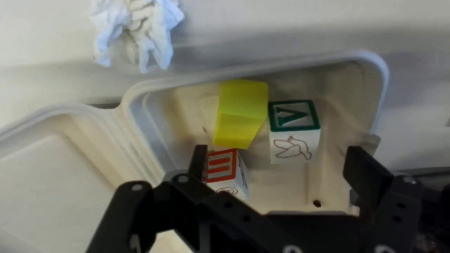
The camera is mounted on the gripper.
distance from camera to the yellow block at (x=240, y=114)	16.3 cm
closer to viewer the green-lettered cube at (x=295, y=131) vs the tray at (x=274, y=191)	the green-lettered cube
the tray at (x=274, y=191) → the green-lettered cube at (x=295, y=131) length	11.2 cm
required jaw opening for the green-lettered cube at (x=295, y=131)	3.1 cm
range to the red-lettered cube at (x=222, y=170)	19.7 cm
